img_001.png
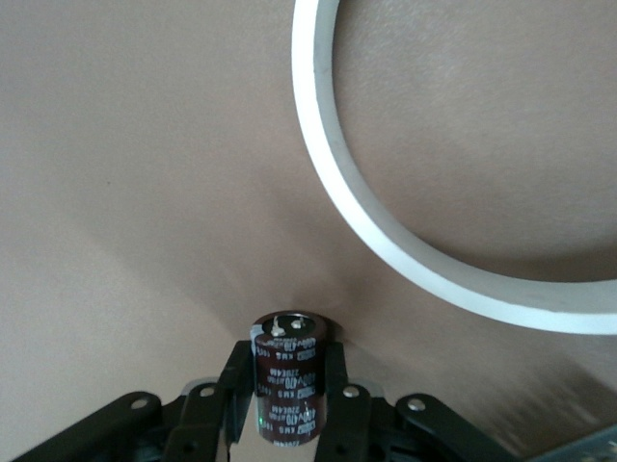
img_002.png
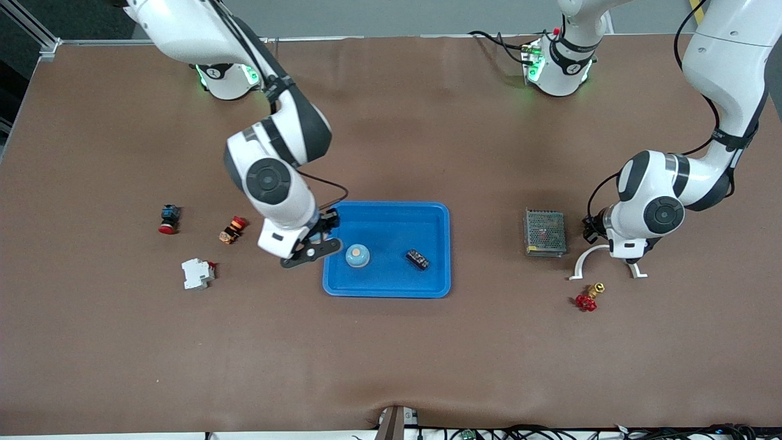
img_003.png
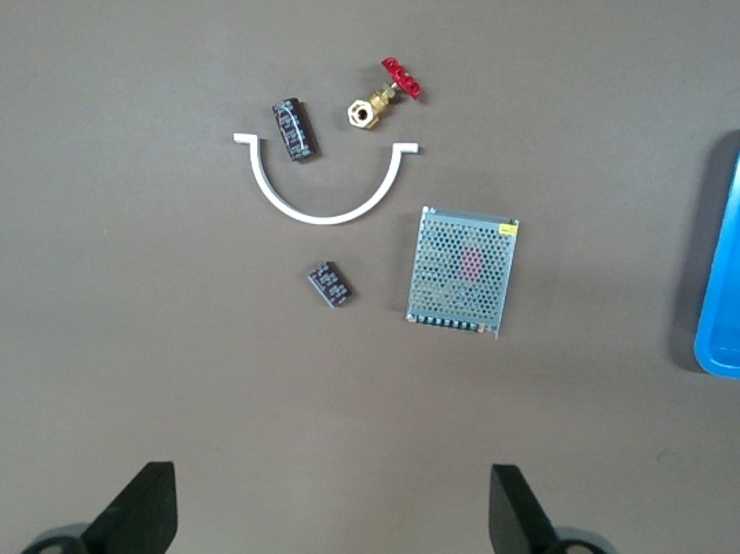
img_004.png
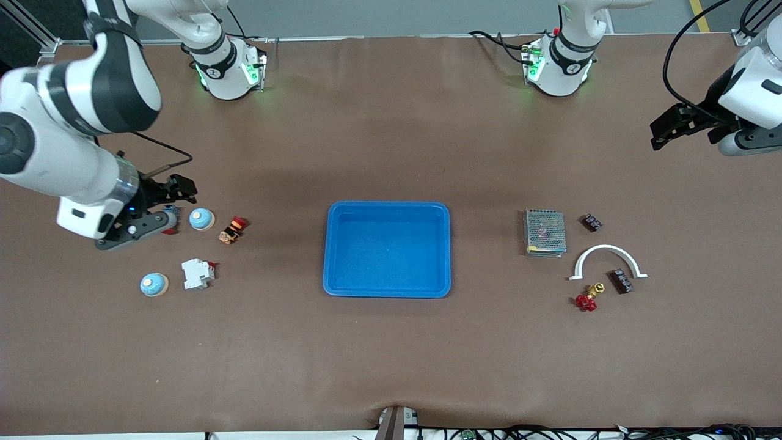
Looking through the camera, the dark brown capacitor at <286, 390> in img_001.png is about 14.3 centimeters away.
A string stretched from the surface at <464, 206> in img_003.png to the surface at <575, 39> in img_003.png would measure 20.5 centimeters.
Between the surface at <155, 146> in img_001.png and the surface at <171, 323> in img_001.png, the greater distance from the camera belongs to the surface at <171, 323> in img_001.png.
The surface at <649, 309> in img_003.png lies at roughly 59.5 centimeters from the camera.
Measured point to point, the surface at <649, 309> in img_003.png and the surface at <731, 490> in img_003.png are 24.4 centimeters apart.
